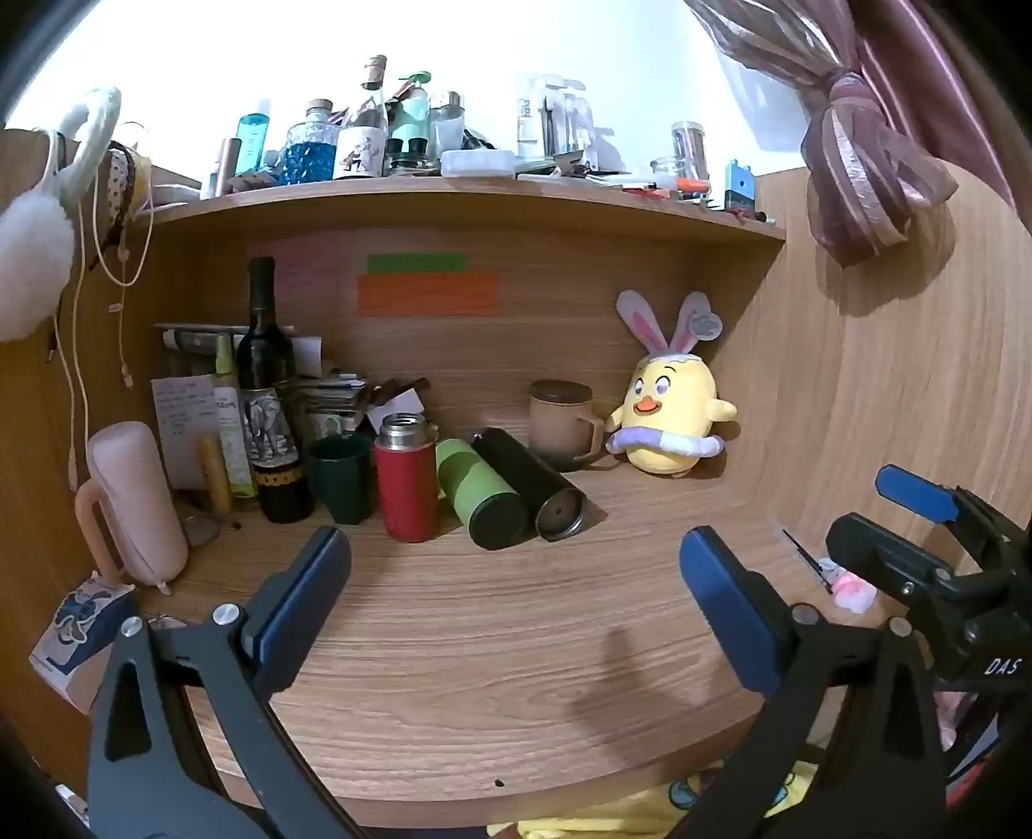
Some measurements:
### Two claims: the black tumbler at column 556, row 505 is to the left of the dark green cup, or the black tumbler at column 556, row 505 is to the right of the dark green cup, from the camera's view. Which direction appears in the true claim: left or right?
Right

### Once the image is turned upside down by a half-turn rotation, is the dark green cup on the right or left of the black tumbler at column 556, row 505?
Right

